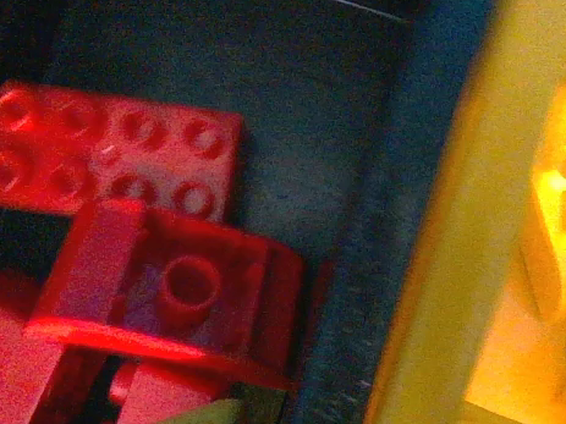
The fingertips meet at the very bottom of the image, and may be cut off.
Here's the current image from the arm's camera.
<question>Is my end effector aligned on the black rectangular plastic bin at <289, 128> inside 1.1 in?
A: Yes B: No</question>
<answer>B</answer>
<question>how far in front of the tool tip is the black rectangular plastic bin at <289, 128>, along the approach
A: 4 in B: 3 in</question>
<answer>B</answer>
